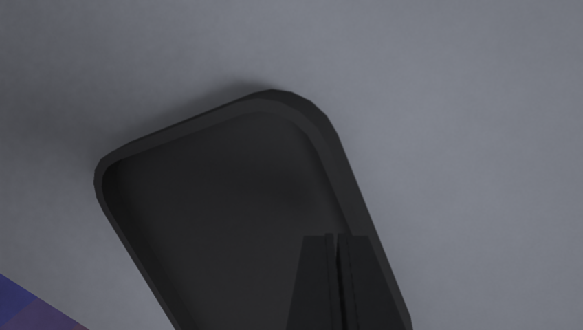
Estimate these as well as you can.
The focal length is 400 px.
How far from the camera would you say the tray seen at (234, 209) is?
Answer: Approximately 15.4 centimetres.
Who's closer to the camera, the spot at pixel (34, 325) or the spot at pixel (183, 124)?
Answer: Should be the spot at pixel (183, 124).
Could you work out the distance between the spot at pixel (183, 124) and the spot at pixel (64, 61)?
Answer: That's roughly 6.3 centimetres.
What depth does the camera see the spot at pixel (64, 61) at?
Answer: I'd say 15.6 centimetres.
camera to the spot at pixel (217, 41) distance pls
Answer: 13.1 centimetres, roughly.
